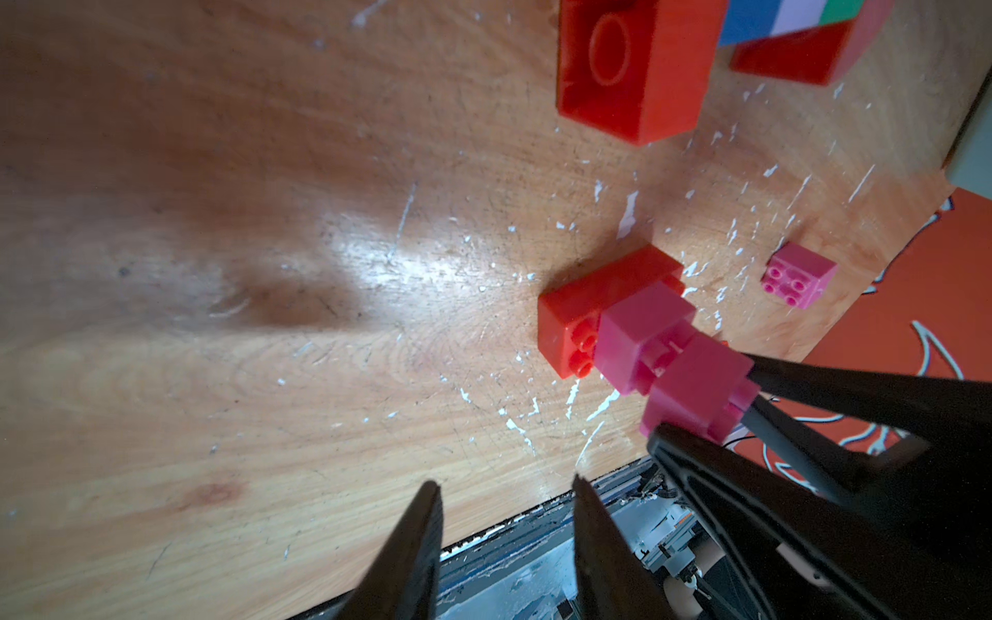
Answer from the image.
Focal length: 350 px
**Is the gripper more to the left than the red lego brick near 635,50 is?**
yep

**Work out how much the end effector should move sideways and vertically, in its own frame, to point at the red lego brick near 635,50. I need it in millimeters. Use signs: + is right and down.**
[28, -99]

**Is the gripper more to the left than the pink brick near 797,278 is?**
yep

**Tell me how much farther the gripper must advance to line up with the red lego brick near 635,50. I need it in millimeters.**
24

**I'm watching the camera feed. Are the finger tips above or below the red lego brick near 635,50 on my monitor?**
below

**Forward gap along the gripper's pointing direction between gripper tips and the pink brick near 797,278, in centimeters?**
15.1

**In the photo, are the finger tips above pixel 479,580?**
yep

